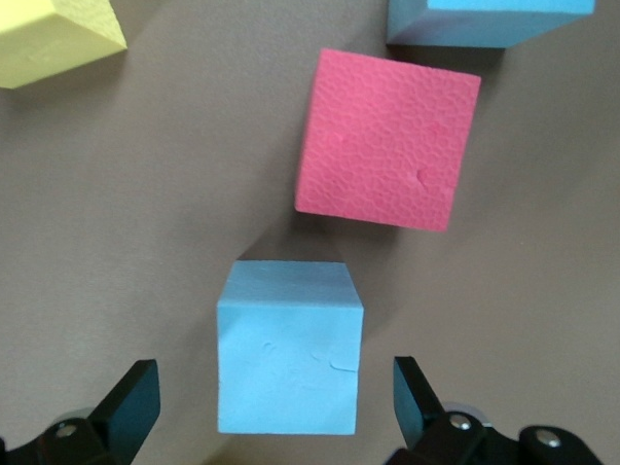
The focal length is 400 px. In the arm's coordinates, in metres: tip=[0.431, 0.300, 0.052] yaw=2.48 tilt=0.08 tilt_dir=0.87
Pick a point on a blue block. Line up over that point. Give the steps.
Blue block: pixel (289, 347)
Spot straight below the gripper: (276, 364)
Error right in the picture ~ 0.006 m
Error up in the picture ~ 0.007 m
Picture right, in the arm's axes = (cos(yaw), sin(yaw)) = (cos(2.48), sin(2.48)) = (-0.789, 0.614)
Picture up, in the arm's axes = (-sin(yaw), cos(yaw)) = (-0.614, -0.789)
Move = error right * picture right + error up * picture up = 0.006 * (-0.789, 0.614) + 0.007 * (-0.614, -0.789) = (-0.009, -0.002) m
New position = tip + move = (0.431, 0.300) + (-0.009, -0.002) = (0.422, 0.298) m
Length of the move = sqrt((-0.009)**2 + (-0.002)**2) = 0.009 m
Lined up already (within 0.02 m)? 0.009 < 0.02, so yes
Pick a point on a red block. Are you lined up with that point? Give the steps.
Red block: pixel (388, 139)
Spot straight below the gripper: (276, 364)
Error right in the picture ~ 0.043 m
Error up in the picture ~ 0.091 m
Picture right, in the arm's axes = (cos(yaw), sin(yaw)) = (cos(2.48), sin(2.48)) = (-0.789, 0.614)
Picture up, in the arm's axes = (-sin(yaw), cos(yaw)) = (-0.614, -0.789)
Move = error right * picture right + error up * picture up = 0.043 * (-0.789, 0.614) + 0.091 * (-0.614, -0.789) = (-0.090, -0.045) m
New position = tip + move = (0.431, 0.300) + (-0.090, -0.045) = (0.341, 0.255) m
Length of the move = sqrt((-0.090)**2 + (-0.045)**2) = 0.101 m
Lined up (within 0.02 m)? 0.101 >= 0.02, so no
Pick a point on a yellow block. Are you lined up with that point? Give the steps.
Yellow block: pixel (39, 22)
Spot straight below the gripper: (276, 364)
Error right in the picture ~ -0.080 m
Error up in the picture ~ 0.132 m
Picture right, in the arm's axes = (cos(yaw), sin(yaw)) = (cos(2.48), sin(2.48)) = (-0.789, 0.614)
Picture up, in the arm's axes = (-sin(yaw), cos(yaw)) = (-0.614, -0.789)
Move = error right * picture right + error up * picture up = -0.080 * (-0.789, 0.614) + 0.132 * (-0.614, -0.789) = (-0.018, -0.153) m
New position = tip + move = (0.431, 0.300) + (-0.018, -0.153) = (0.413, 0.147) m
Length of the move = sqrt((-0.018)**2 + (-0.153)**2) = 0.154 m
Lined up (within 0.02 m)? 0.154 >= 0.02, so no
